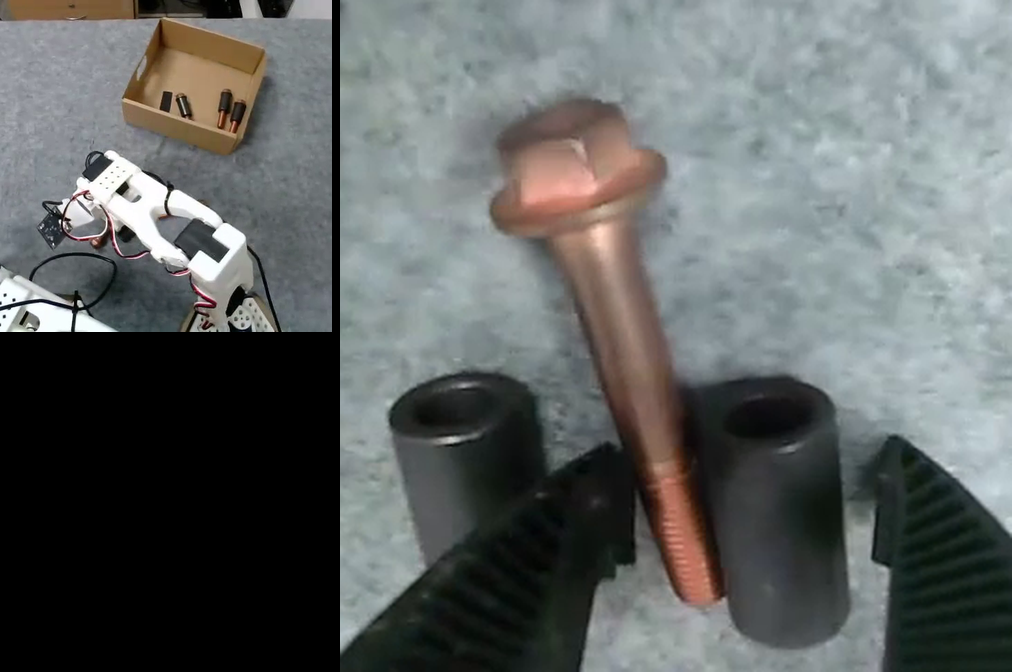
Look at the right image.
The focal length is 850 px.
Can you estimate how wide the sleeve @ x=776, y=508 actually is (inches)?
0.8 in
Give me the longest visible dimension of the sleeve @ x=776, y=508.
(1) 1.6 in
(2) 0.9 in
(1)
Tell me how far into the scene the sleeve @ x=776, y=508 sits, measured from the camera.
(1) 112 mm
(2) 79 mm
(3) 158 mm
(1)
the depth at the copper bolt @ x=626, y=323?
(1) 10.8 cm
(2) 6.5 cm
(1)
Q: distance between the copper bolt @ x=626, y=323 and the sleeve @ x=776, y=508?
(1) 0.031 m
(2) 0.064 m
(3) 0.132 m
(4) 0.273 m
(1)
